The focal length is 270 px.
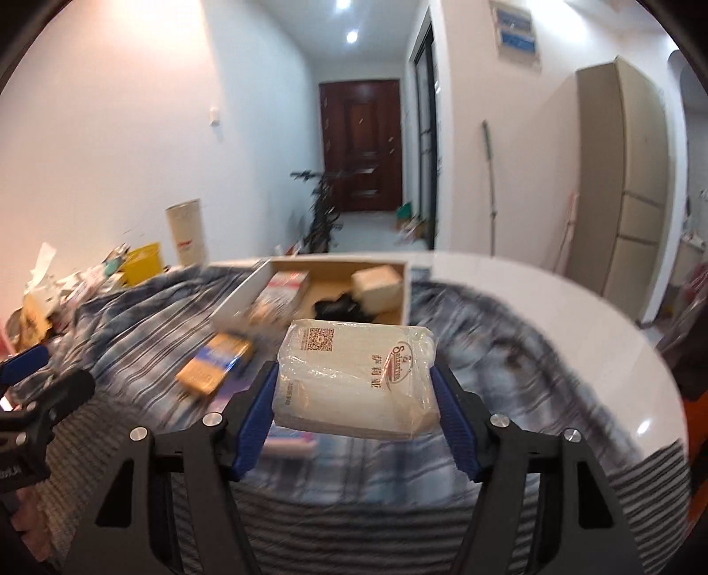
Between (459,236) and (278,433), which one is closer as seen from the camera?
(278,433)

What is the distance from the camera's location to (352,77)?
310.2cm

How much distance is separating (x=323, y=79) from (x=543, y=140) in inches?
135.61

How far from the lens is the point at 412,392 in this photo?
10.1 cm

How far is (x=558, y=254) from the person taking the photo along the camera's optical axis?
148.3cm

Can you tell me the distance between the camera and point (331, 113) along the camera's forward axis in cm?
342.5

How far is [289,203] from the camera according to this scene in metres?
2.438

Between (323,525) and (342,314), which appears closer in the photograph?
(323,525)

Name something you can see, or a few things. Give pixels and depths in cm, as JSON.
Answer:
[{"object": "white plastic-wrapped packet", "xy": [356, 383], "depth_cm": 10.5}, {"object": "cardboard tray", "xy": [405, 288], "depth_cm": 35.6}, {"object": "plaid cloth", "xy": [482, 336], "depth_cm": 29.3}, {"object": "open cardboard box", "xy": [330, 290], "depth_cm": 43.4}, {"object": "yellow carton", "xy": [215, 365], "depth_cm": 25.9}]

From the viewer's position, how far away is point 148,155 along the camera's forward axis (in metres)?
0.707

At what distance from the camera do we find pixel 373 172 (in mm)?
3845

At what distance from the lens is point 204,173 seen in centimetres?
110.0

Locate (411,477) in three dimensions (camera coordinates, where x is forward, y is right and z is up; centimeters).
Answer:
(17.0, 4.4, -13.9)

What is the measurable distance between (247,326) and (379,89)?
14.011ft

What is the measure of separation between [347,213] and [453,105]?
3.098 m

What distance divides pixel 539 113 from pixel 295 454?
75.60 inches

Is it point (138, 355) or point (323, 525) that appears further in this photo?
point (138, 355)

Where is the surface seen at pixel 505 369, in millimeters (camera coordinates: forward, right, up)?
(259, 169, -82)
